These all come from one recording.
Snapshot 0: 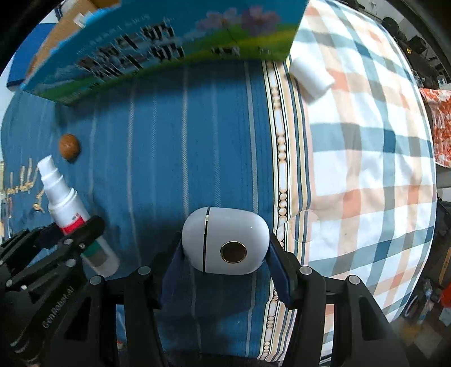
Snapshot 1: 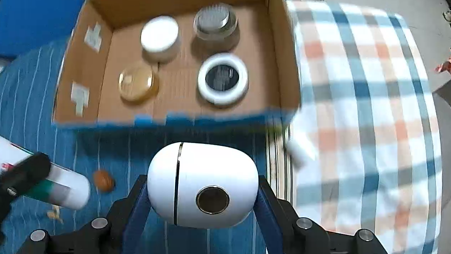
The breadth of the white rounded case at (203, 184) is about 5.5 cm.
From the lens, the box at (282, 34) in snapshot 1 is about 26.2 cm away.
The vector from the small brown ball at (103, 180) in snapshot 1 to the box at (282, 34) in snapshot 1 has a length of 34.7 cm.
